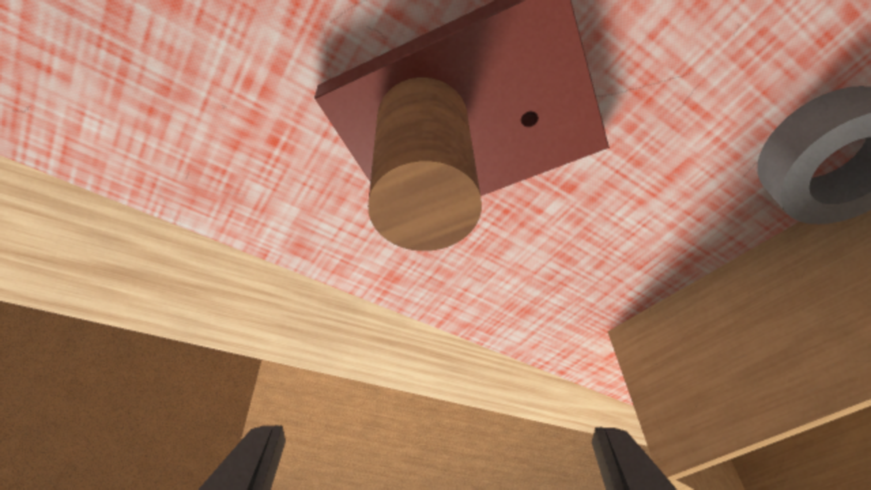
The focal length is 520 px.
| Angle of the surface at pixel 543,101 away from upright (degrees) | 90° |
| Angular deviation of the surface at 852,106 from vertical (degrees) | 0° |
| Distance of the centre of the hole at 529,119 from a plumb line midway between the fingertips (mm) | 39 millimetres |
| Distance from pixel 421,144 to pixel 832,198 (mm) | 184 millimetres |
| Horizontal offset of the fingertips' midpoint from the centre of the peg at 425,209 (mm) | 10 millimetres |
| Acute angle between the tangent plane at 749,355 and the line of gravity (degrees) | 0° |
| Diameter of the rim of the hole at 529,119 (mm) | 7 millimetres |
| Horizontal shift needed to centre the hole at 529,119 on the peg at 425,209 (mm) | 40 millimetres |
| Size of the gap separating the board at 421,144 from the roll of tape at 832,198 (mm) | 69 millimetres |
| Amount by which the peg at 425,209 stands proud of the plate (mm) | 52 millimetres |
